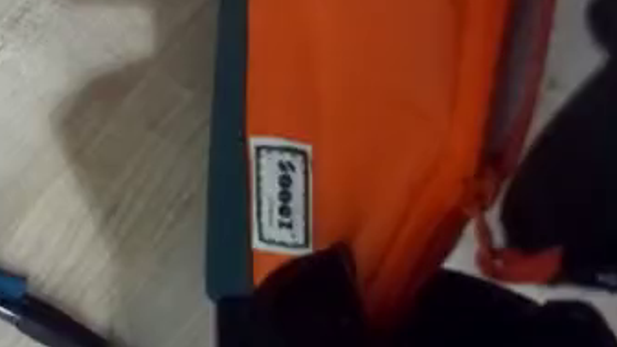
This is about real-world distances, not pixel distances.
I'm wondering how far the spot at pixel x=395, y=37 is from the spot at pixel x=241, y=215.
3.2 in
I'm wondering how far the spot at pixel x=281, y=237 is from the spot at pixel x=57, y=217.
3.3 in
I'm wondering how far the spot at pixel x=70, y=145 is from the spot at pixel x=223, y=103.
2.2 in
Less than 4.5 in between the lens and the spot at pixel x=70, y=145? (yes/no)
no
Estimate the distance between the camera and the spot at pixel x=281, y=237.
8.4 in
